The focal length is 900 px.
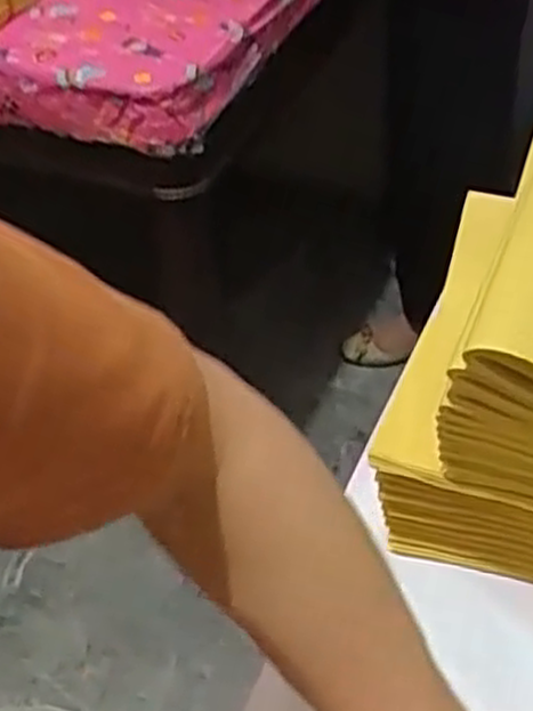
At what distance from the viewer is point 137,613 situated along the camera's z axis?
5.214 ft

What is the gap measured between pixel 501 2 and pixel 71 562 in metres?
1.182

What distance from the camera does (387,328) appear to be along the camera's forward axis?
6.346 feet

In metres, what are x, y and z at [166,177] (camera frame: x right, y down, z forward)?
(-0.122, -0.219, 1.226)

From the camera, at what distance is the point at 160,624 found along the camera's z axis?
155.8 cm

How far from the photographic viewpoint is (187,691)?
1.422 m

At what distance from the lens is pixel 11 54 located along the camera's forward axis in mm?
1227

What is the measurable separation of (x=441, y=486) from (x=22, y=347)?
288 millimetres

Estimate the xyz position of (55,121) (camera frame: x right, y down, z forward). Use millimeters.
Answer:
(-257, -283, 1237)

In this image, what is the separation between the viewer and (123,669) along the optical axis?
1.448m

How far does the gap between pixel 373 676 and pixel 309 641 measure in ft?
0.089

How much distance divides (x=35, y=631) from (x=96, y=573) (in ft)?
0.591

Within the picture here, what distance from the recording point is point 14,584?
5.260ft

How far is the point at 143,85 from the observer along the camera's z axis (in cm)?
116.8

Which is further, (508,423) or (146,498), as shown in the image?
(508,423)

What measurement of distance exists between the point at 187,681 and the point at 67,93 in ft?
2.875

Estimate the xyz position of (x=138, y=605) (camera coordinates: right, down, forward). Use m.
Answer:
(-0.229, 0.450, 1.607)

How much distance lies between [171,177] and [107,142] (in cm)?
8.6

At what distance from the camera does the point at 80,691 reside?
1426 millimetres
